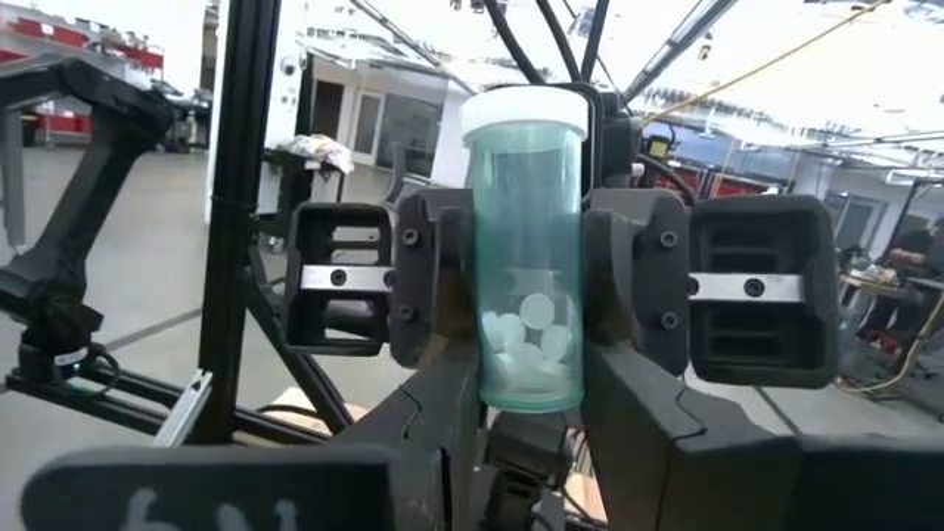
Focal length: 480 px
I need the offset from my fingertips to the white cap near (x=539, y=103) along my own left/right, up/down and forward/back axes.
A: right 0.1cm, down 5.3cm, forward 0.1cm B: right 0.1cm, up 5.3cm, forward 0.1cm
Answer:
B: right 0.1cm, up 5.3cm, forward 0.1cm
